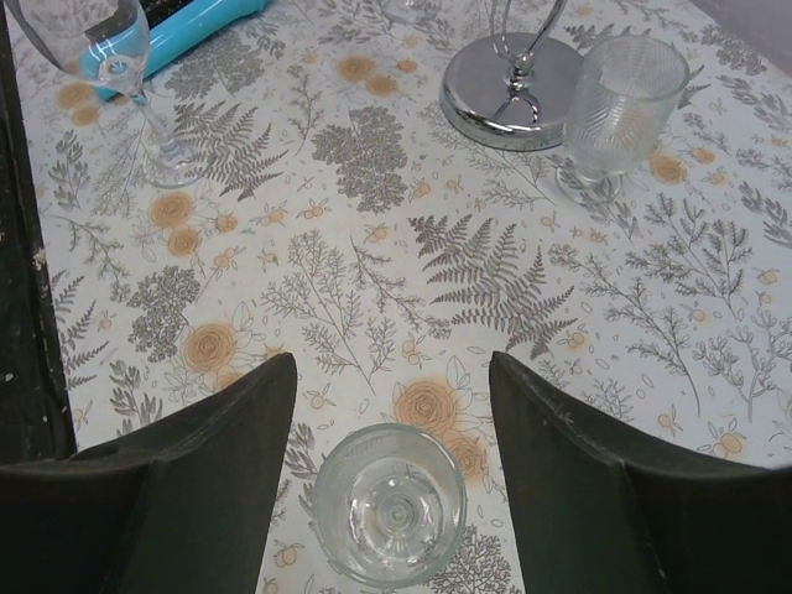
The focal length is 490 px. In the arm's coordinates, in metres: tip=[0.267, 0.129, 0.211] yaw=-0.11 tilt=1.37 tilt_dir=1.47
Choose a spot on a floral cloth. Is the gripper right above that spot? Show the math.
Floral cloth: at (353, 238)
Going straight down, the gripper lands at: (401, 431)
Offset right in the image ~ -0.044 m
Offset up in the image ~ 0.189 m
Image right, in the arm's axes = (cos(yaw), sin(yaw)) = (cos(-0.11), sin(-0.11)) = (0.994, -0.110)
Image up, in the arm's axes = (-sin(yaw), cos(yaw)) = (0.110, 0.994)
Move = offset right * image right + offset up * image up = -0.044 * (0.994, -0.110) + 0.189 * (0.110, 0.994) = (-0.023, 0.193) m
New position = tip + move = (0.267, 0.129) + (-0.023, 0.193) = (0.244, 0.322) m
Length of the move = sqrt((-0.023)**2 + 0.193**2) = 0.194 m
Lined up (within 0.02 m)? 0.194 >= 0.02, so no
